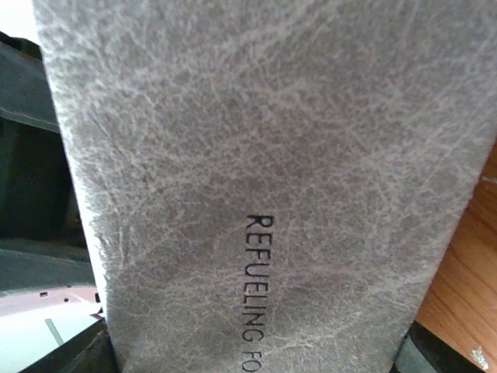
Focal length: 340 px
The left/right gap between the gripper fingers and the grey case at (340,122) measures 0.5 inches right.
